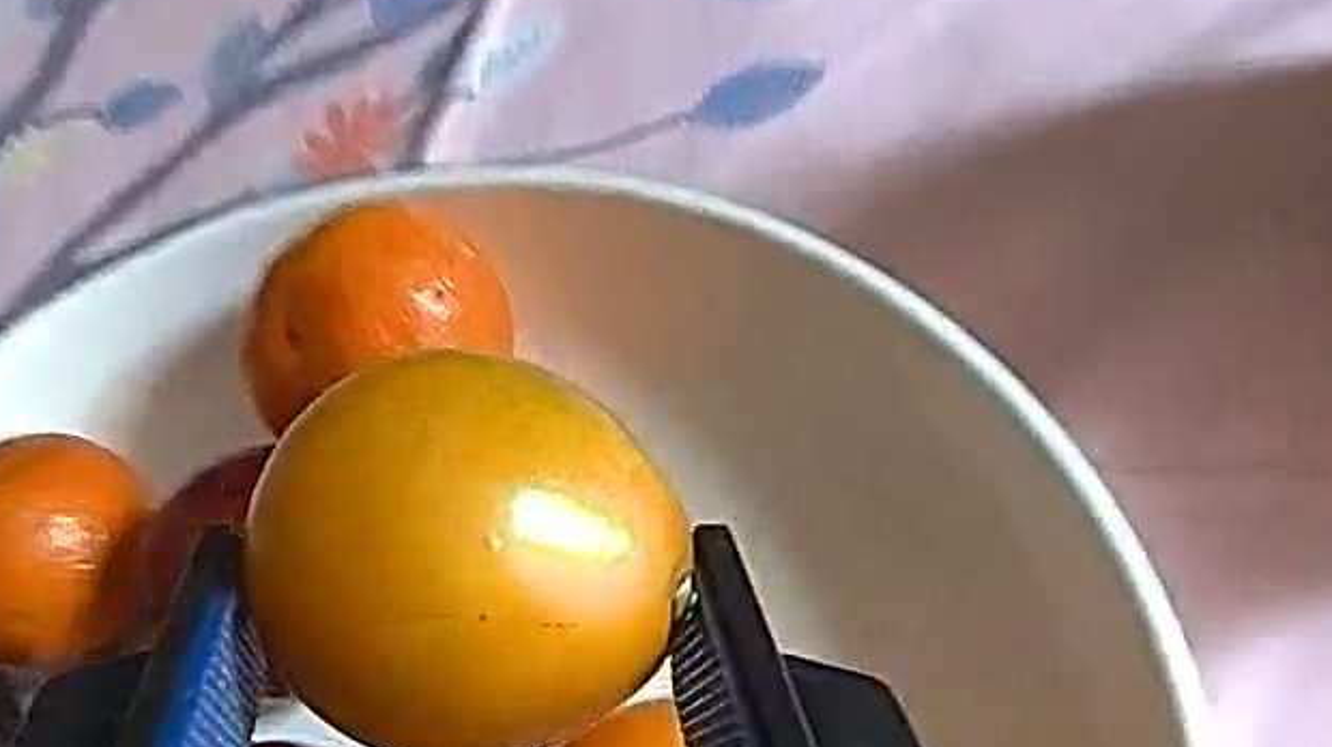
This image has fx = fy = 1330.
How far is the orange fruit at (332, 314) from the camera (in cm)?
21.7
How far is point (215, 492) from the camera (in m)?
0.198
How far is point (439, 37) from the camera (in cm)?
31.1
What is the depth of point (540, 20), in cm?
30.0
